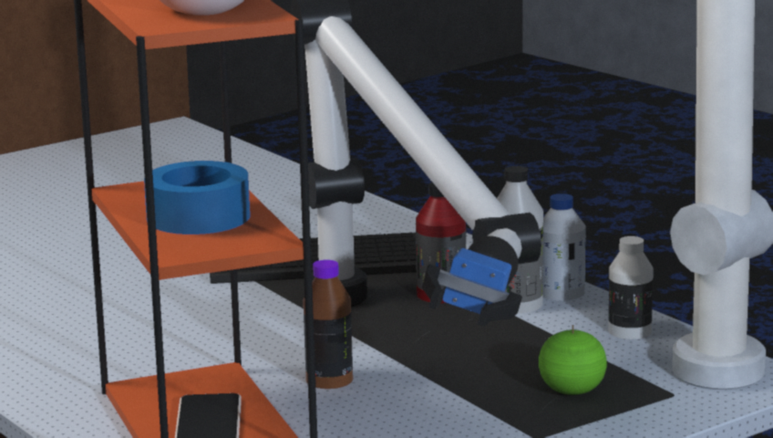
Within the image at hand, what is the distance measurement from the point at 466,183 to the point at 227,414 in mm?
409

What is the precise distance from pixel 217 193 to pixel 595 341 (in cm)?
50.4

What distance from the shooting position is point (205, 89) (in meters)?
6.386

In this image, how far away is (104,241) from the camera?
301.7 cm

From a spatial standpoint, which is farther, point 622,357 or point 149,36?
point 622,357

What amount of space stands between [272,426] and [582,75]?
4.729m

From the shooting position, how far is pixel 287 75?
21.620 feet

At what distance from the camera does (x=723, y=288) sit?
8.024ft

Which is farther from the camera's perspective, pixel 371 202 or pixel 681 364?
pixel 371 202

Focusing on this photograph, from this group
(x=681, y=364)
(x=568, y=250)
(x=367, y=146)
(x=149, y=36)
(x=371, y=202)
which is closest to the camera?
(x=149, y=36)

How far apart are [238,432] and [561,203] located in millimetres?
617

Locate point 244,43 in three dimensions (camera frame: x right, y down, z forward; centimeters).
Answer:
(-43.9, -54.4, 644.5)

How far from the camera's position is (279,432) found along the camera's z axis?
234.6cm

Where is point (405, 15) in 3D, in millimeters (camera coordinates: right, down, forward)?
(62, -670, 6865)

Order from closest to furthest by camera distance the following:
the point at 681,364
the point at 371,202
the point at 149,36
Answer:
the point at 149,36, the point at 681,364, the point at 371,202

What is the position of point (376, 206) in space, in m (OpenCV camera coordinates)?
(-0.014, -0.019, 3.140)

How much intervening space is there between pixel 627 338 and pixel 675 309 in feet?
7.692

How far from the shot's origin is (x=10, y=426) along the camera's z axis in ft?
7.988

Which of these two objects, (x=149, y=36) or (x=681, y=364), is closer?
(x=149, y=36)

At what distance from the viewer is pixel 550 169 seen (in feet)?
19.670

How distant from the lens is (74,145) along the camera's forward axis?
11.409 feet

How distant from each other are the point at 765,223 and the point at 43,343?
91.9 centimetres

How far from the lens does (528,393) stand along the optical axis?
2468 millimetres
